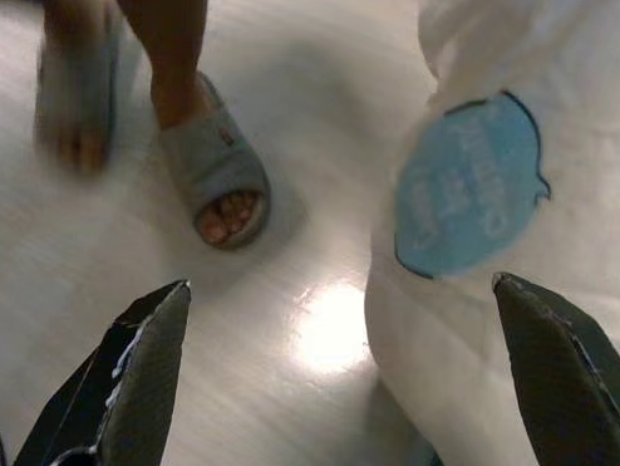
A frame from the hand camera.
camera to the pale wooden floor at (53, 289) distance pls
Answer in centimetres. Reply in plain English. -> From the viewpoint of this photo, the pale wooden floor at (53, 289) is 62.5 centimeters away.
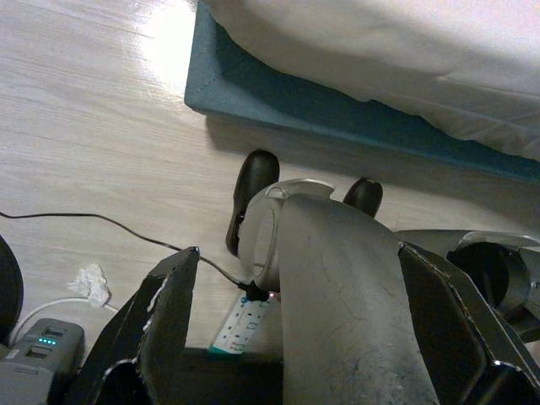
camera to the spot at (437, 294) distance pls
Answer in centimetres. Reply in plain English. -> From the viewpoint of this photo, the spot at (437, 294) is 8.8 centimeters away.
